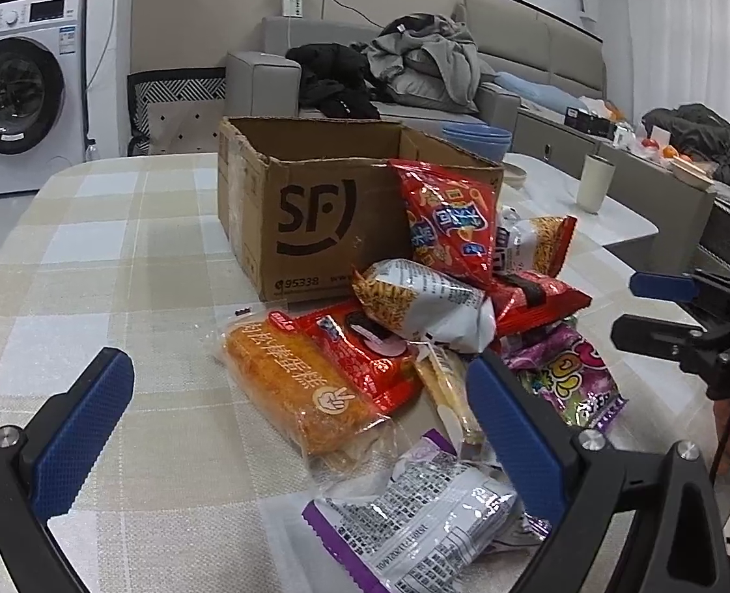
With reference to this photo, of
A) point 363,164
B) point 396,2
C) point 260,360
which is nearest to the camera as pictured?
point 260,360

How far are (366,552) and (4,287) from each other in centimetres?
32.4

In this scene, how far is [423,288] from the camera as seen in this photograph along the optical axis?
0.222m

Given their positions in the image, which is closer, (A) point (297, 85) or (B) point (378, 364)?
(B) point (378, 364)

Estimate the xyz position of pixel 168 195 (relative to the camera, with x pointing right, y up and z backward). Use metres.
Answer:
(-0.230, 0.116, -0.422)

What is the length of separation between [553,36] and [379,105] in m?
2.664

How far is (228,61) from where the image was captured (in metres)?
2.184

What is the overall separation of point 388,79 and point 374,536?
2.480m

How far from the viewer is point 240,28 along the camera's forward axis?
2329 mm

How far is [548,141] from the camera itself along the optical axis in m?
1.773

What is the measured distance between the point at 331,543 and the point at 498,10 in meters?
3.930

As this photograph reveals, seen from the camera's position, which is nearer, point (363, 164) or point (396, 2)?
point (363, 164)

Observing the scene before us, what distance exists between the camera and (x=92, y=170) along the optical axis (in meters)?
0.453

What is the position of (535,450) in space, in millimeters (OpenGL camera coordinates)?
(38, -34, -77)

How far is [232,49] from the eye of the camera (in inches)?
94.22

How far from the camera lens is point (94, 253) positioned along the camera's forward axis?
299mm

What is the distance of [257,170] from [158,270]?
13.5 cm

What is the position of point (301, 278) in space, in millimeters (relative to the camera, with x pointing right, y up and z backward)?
(-44, 12, -275)

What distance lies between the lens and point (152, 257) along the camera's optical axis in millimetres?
314

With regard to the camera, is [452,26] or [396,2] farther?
[396,2]

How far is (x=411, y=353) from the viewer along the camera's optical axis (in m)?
0.234

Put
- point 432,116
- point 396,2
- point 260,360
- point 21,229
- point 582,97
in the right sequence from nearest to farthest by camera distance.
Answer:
1. point 260,360
2. point 21,229
3. point 432,116
4. point 396,2
5. point 582,97

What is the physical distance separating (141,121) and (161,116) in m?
0.155
